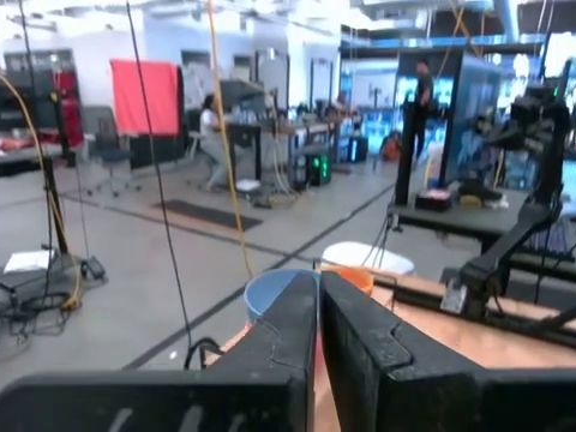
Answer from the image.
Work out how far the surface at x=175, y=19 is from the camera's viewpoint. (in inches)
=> 219.2
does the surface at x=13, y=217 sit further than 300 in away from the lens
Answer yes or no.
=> no
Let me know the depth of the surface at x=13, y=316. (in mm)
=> 2292
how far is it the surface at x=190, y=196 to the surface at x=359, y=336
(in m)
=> 4.958
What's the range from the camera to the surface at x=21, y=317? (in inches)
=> 90.9
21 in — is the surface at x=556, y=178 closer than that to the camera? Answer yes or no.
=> no
